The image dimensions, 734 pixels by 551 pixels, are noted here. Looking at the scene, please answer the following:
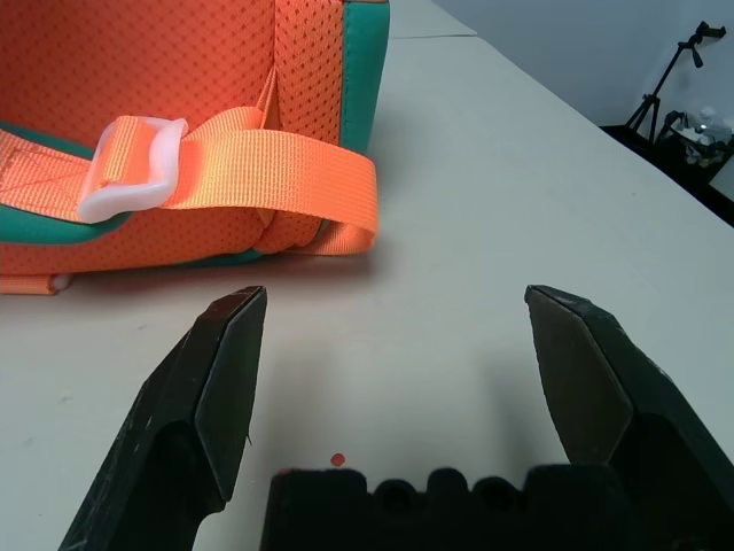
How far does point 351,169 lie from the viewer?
0.187 m

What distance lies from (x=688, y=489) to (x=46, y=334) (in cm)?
20.1

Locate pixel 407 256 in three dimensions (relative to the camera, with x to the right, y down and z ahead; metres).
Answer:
(0.024, -0.009, 0.228)

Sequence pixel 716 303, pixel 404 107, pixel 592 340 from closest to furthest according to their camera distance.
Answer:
pixel 592 340 → pixel 716 303 → pixel 404 107

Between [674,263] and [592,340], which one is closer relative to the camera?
[592,340]

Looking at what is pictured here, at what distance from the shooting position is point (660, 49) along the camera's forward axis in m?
2.027

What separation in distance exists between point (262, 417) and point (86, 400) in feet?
0.198

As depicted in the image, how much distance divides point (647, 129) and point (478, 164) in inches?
92.52

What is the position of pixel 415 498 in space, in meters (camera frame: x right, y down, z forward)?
(0.008, 0.031, 0.063)

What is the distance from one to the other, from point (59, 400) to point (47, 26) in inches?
4.92

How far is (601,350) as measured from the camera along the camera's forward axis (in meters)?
0.091

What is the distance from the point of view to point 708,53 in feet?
6.147

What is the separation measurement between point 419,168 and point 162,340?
18.6 cm

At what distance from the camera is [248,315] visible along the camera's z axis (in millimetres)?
112

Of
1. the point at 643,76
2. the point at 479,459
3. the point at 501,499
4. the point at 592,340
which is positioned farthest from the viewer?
the point at 643,76

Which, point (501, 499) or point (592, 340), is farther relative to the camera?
point (592, 340)

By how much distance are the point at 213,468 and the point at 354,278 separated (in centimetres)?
13.7

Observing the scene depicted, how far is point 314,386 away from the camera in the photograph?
17.0cm

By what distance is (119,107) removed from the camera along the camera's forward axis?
0.171 metres

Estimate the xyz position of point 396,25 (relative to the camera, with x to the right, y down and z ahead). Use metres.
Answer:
(0.039, -0.265, 0.487)

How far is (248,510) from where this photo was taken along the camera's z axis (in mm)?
139

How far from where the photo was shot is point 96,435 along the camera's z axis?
5.84 inches

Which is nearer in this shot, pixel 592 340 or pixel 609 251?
pixel 592 340
